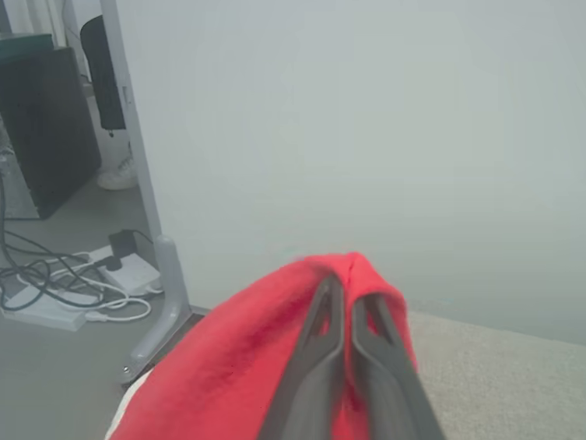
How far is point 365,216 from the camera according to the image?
61.3cm

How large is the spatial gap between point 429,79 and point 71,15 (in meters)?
2.97

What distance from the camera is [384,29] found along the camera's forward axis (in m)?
0.50

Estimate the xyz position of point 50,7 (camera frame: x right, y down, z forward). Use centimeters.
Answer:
(-148.8, -131.0, 268.0)

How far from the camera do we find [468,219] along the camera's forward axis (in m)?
0.55

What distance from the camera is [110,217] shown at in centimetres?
141.2

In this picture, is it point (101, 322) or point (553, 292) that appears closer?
point (553, 292)

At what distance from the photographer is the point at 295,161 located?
0.61 metres

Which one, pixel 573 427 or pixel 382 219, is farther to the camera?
pixel 382 219

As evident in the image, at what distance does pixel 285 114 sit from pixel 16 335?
819 millimetres

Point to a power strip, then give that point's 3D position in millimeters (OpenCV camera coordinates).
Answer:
(59, 296), at (-570, 191, 1012)

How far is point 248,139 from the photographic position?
62.6cm

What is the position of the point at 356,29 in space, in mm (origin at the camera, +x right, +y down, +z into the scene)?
(83, -244, 509)

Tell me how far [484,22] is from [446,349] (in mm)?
392

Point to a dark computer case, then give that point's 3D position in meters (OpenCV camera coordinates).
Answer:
(27, 133), at (-0.794, -0.257, 1.295)

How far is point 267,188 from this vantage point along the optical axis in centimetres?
65.2

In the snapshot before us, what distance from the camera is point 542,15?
0.43 m

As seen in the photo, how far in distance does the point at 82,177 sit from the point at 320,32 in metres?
1.43

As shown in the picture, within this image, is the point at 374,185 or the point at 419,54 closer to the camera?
the point at 419,54
